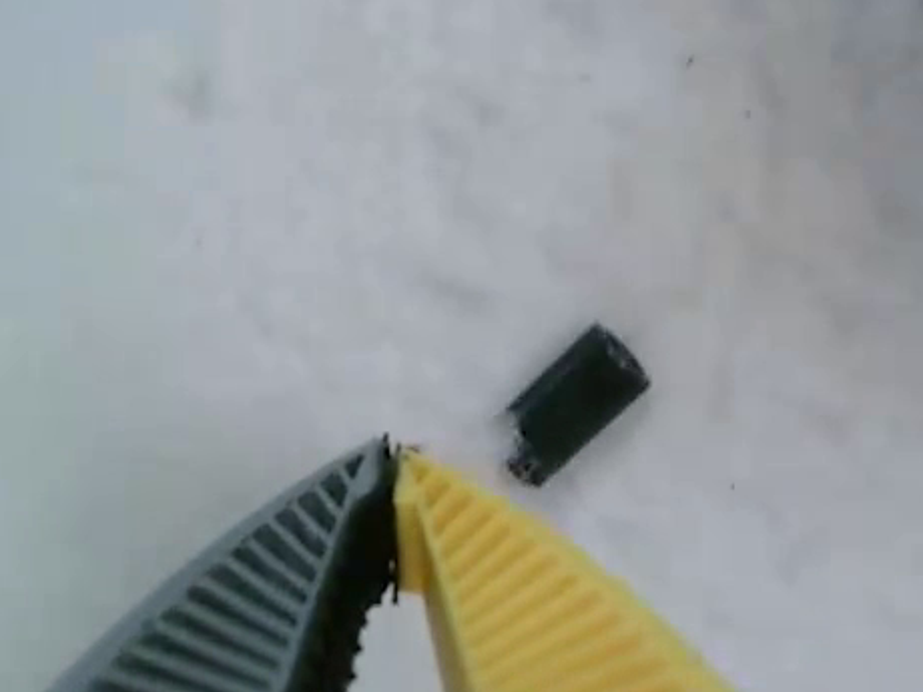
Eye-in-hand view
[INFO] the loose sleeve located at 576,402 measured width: 1.8 centimeters
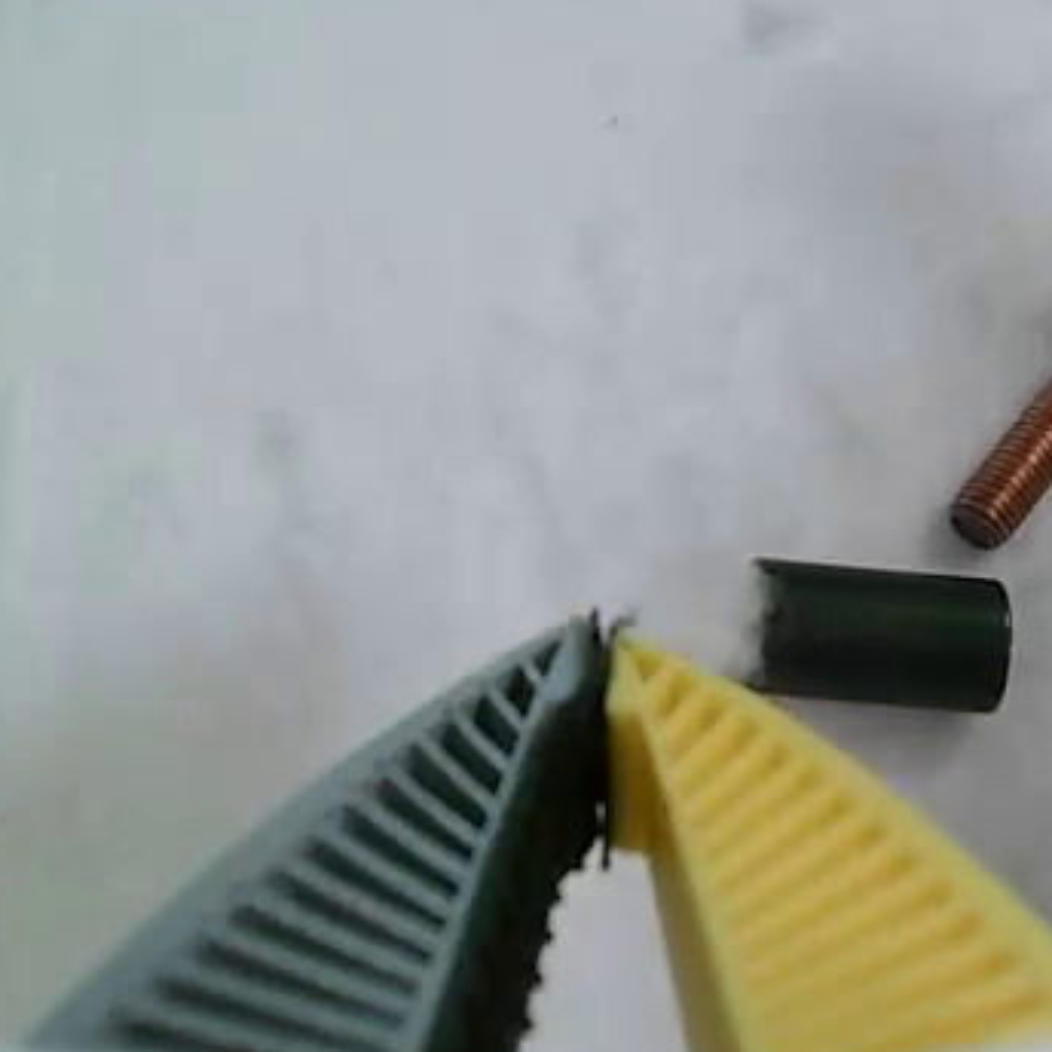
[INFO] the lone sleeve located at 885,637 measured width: 1.7 centimeters
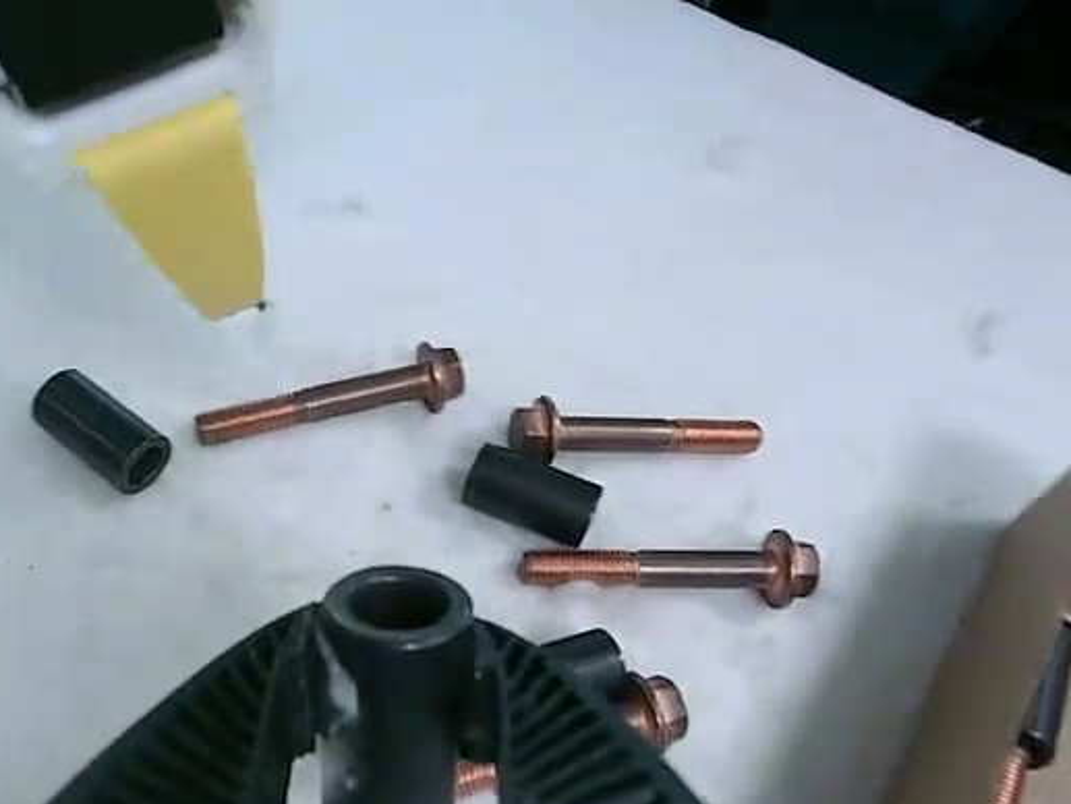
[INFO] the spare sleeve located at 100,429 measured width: 1.7 centimeters
